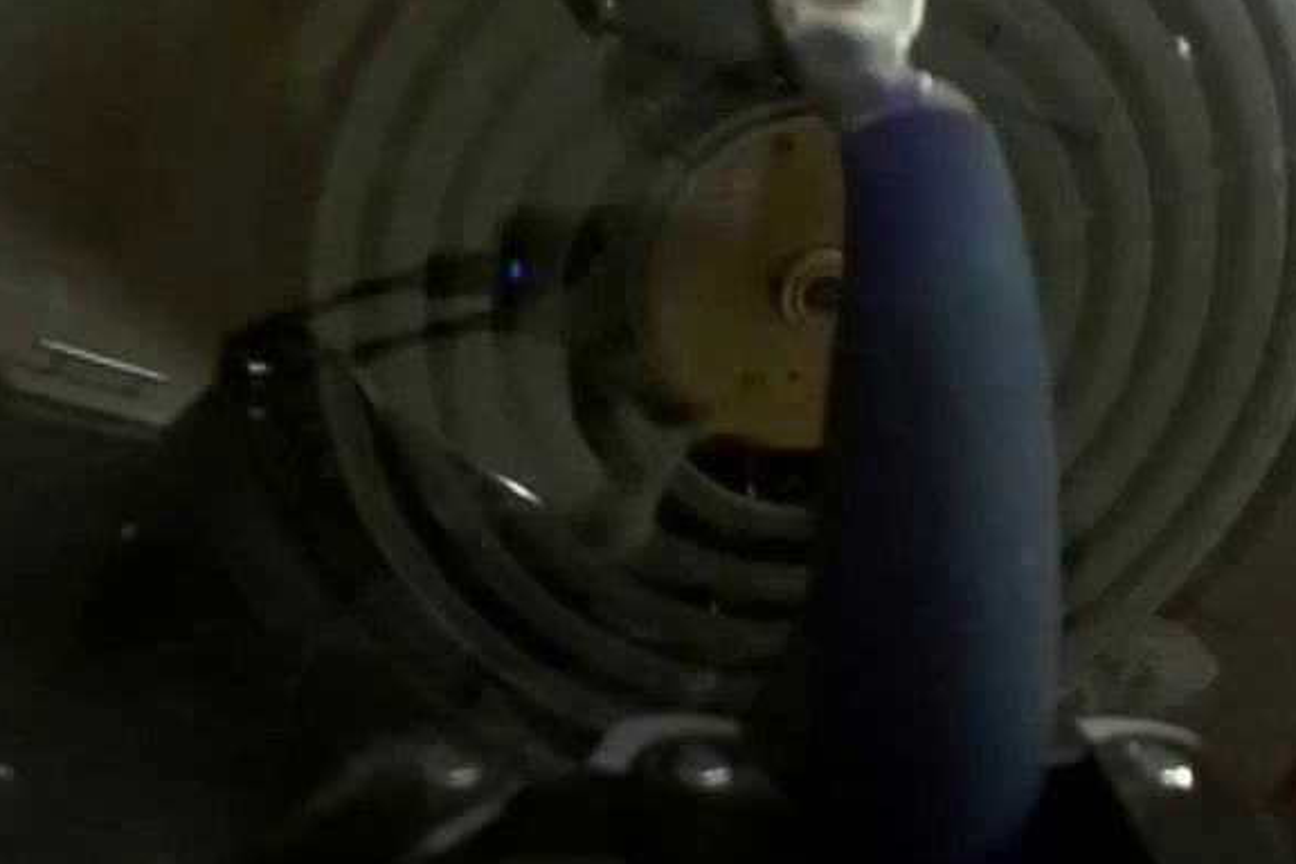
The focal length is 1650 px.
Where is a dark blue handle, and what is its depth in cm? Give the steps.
Pixel: (948, 446)
Edge pixels: (824, 427), (1051, 416)
Size in the image = √((1051 − 824)² + (427 − 416)²) = 227 px
Real size ≈ 1.6 cm
Depth = focal length × real size ÷ size in the image = 1650 × 1.6 ÷ 227 = 11.6 cm
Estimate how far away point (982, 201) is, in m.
0.119
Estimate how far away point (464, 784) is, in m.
0.122
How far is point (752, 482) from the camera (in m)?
0.300
